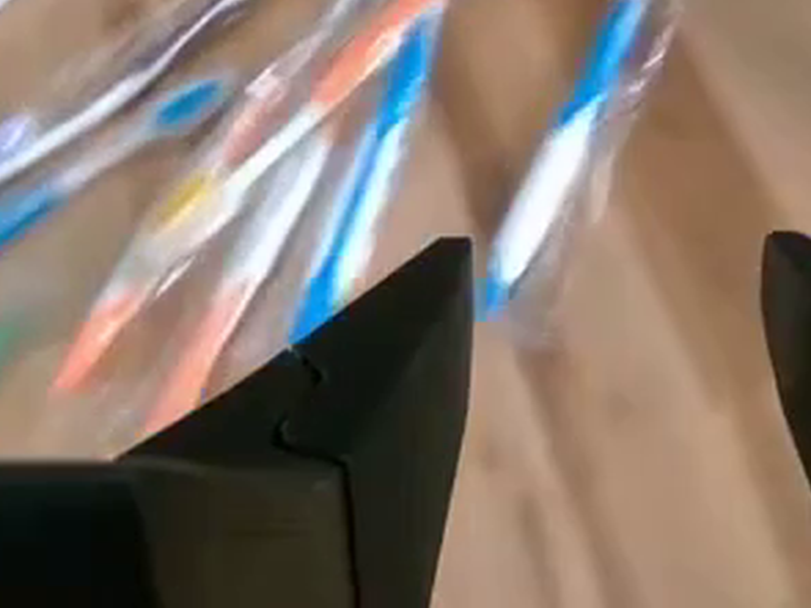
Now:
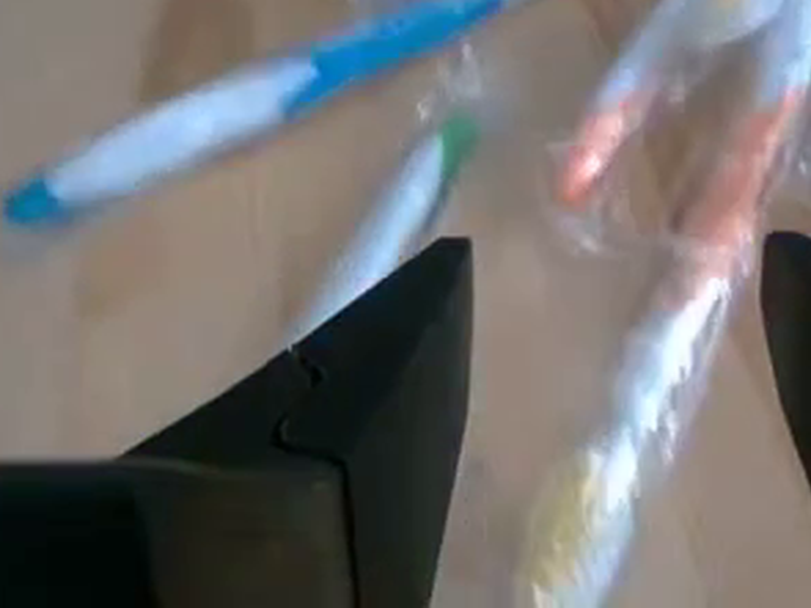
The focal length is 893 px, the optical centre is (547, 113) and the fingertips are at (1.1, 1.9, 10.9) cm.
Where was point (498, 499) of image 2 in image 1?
out of view
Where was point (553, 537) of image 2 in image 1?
out of view
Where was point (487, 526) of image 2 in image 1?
out of view
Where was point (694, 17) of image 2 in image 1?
[146, 246]
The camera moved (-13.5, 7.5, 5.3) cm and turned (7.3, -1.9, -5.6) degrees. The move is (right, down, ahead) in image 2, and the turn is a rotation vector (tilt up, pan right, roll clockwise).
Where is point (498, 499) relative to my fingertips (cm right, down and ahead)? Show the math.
Match in image 1: out of view, so can't triangulate
Estimated depth ≈ 14.6 cm
Right of the camera = (x - centre x) × depth / focal length = (498 - 547) × 14.6 / 893 = -0.8 cm
Down from the camera = (y - centre y) × depth / focal length = (499 - 113) × 14.6 / 893 = 6.3 cm
From the fingertips = (right, down, depth) - fingertips = (-0.8, 6.3, 14.6) - (1.1, 1.9, 10.9) = (-1.9, 4.4, 3.7) cm
Between the fingers? no
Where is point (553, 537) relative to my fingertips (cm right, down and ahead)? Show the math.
Match in image 1: out of view, so can't triangulate
Estimated depth ≈ 14.1 cm
Right of the camera = (x - centre x) × depth / focal length = (553 - 547) × 14.1 / 893 = 0.1 cm
Down from the camera = (y - centre y) × depth / focal length = (537 - 113) × 14.1 / 893 = 6.7 cm
From the fingertips = (right, down, depth) - fingertips = (0.1, 6.7, 14.1) - (1.1, 1.9, 10.9) = (-1.0, 4.8, 3.2) cm
Between the fingers? no
